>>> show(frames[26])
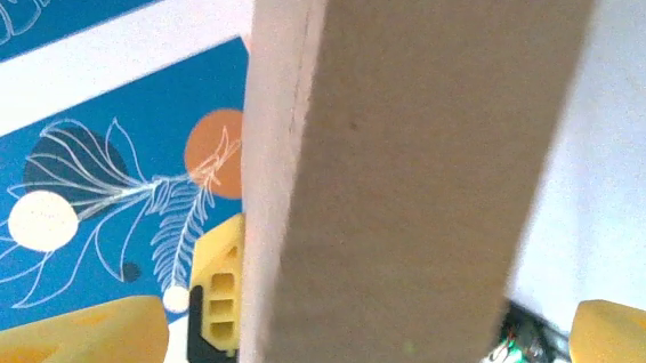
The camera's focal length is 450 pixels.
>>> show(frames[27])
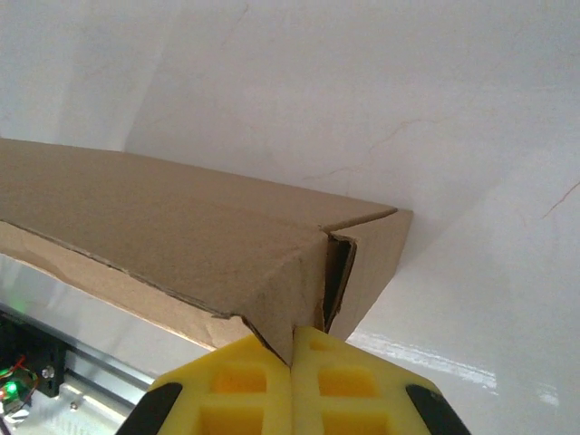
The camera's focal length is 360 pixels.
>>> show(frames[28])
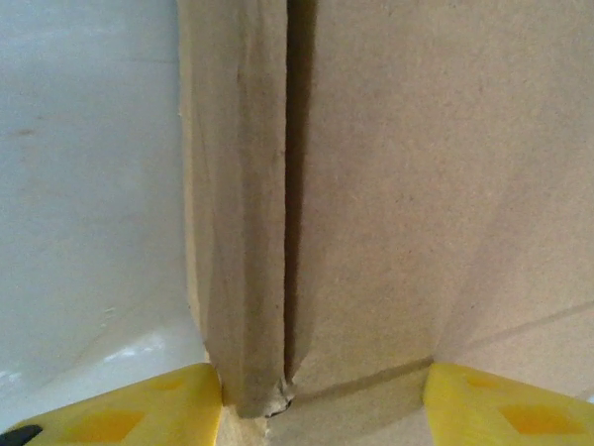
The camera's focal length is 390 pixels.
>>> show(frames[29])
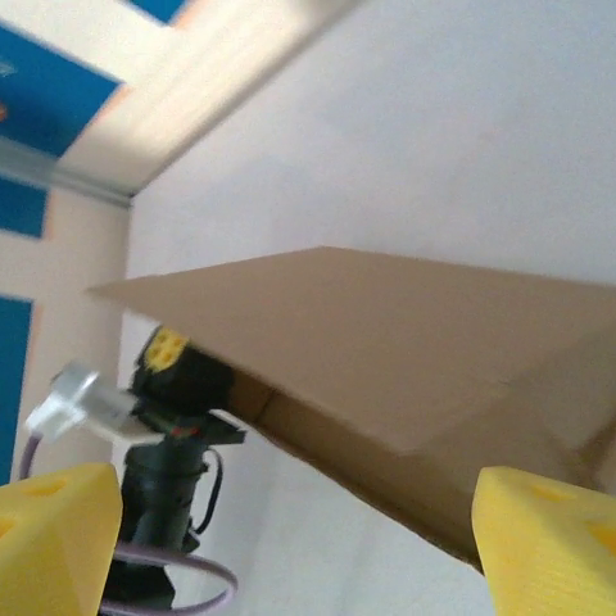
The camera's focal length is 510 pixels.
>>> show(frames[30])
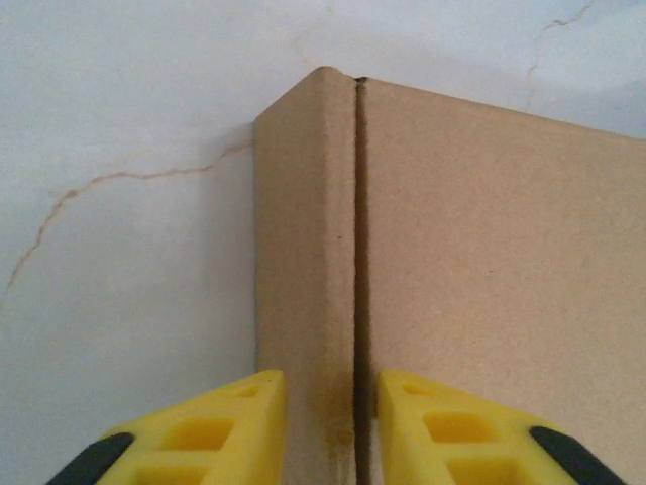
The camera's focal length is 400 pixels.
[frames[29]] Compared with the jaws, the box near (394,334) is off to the right.
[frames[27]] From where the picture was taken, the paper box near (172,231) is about 10.1 centimeters away.
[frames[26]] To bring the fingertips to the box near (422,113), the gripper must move 0.9 centimeters to the right, 4.3 centimeters up and 0.8 centimeters forward.
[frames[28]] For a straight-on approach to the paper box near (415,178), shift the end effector 1.9 centimeters to the right and 4.7 centimeters up.
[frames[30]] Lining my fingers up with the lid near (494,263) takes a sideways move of 4.8 centimeters to the right.
